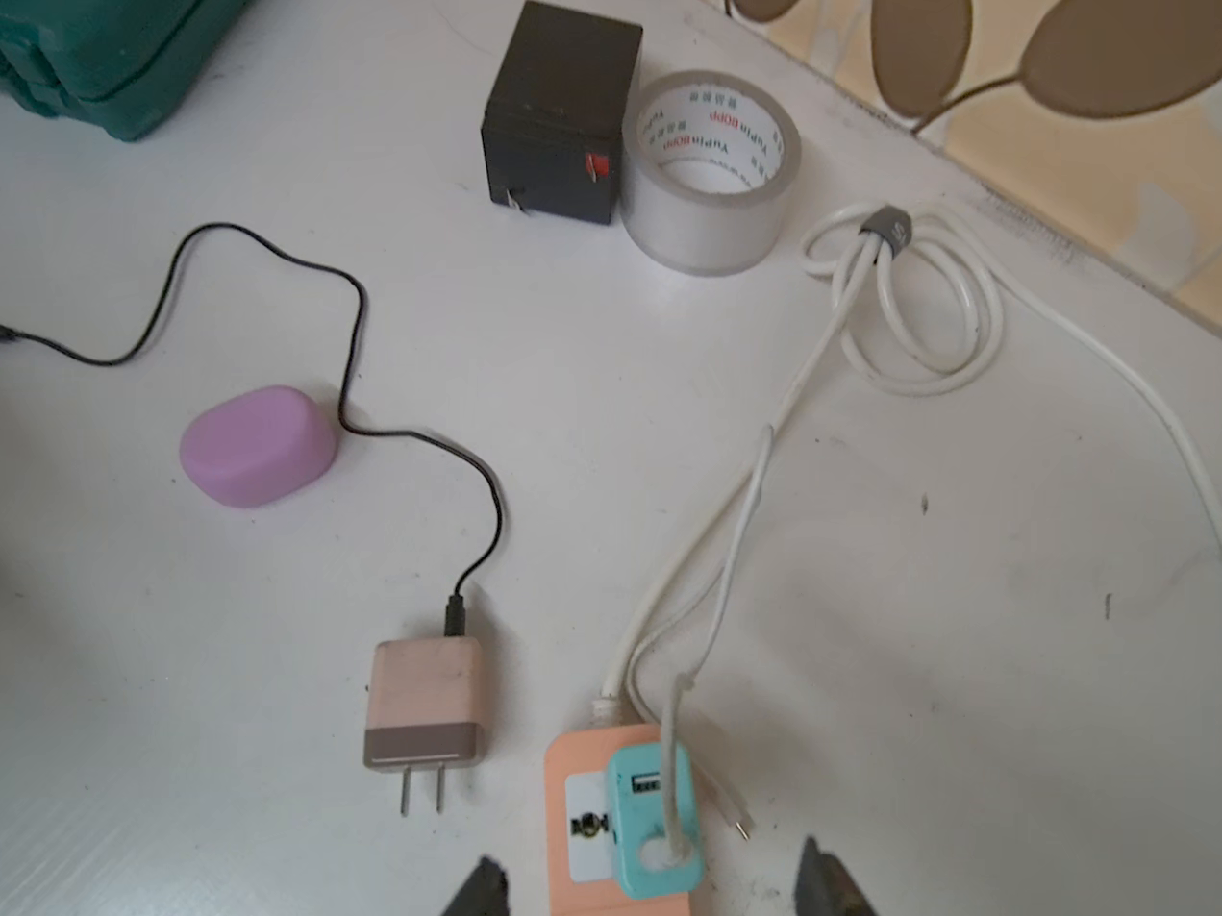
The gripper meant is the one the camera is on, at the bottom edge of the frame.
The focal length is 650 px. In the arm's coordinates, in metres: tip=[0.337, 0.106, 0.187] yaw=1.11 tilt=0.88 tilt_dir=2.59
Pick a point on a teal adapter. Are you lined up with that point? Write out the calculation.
Teal adapter: pixel (655, 817)
Going straight down, the gripper lands at: (601, 861)
Gap right in the image ≈ 0.019 m
Gap up in the image ≈ 0.014 m
Image right, in the arm's axes = (cos(yaw), sin(yaw)) = (cos(1.11), sin(1.11)) = (0.445, 0.896)
Image up, in the arm's axes = (-sin(yaw), cos(yaw)) = (-0.896, 0.445)
Move = gap right × image right + gap up × image up = 0.019 × (0.445, 0.896) + 0.014 × (-0.896, 0.445) = (-0.004, 0.023) m
Target = tip + move = (0.337, 0.106) + (-0.004, 0.023) = (0.333, 0.129) m
Length of the move = √((-0.004)² + 0.023²) = 0.023 m
Lined up (within 0.02 m)? 0.023 ≥ 0.02, so no
